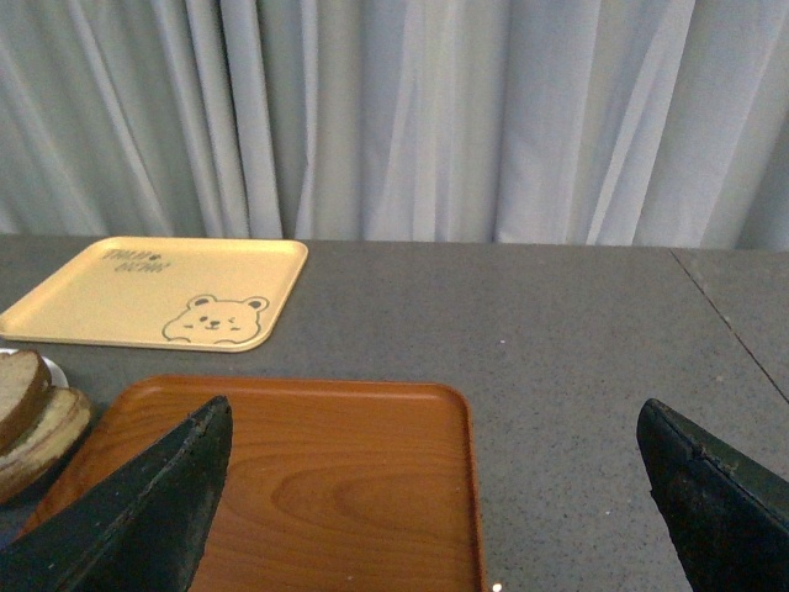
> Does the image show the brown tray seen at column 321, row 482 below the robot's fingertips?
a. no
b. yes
b
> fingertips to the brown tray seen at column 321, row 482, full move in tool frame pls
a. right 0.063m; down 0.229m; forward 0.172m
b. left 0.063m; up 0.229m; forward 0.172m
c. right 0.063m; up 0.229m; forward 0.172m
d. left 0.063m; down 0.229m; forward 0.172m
d
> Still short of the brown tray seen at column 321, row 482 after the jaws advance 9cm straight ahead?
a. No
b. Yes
b
